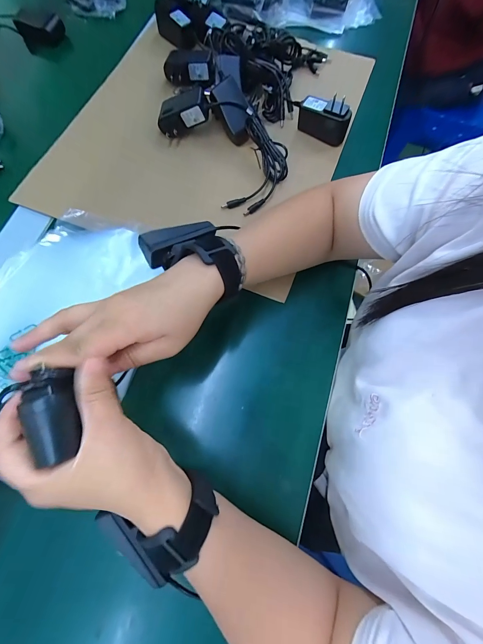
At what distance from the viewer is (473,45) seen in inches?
27.73

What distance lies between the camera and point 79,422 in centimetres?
18.1

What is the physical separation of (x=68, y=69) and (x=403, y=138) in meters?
0.946

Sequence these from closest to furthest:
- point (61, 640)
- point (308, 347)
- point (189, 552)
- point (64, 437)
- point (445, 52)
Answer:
point (64, 437), point (189, 552), point (308, 347), point (61, 640), point (445, 52)

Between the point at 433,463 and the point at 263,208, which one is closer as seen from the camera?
the point at 433,463

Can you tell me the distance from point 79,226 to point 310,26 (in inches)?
22.05

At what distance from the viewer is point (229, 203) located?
39.6 centimetres

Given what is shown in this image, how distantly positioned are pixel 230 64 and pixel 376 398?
47.1 cm

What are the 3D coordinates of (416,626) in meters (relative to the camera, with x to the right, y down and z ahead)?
(0.097, 0.169, 0.163)

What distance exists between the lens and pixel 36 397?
0.570 feet

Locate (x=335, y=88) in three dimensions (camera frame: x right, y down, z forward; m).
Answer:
(0.175, -0.433, 0.545)

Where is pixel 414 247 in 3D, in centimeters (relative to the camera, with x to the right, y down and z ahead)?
(13.6, -5.8, 23.1)

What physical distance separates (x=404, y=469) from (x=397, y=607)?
3.17 inches

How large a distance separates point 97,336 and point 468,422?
0.782 ft

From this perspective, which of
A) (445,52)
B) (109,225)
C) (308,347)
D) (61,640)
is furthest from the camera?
(445,52)

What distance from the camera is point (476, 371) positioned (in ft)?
0.585

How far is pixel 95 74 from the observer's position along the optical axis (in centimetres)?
63.9

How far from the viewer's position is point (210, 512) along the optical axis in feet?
0.673

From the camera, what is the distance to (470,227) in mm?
189

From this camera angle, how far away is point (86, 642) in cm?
42.8

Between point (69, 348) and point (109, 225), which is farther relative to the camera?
point (109, 225)

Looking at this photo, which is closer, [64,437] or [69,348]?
[64,437]

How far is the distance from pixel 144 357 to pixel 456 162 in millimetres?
260
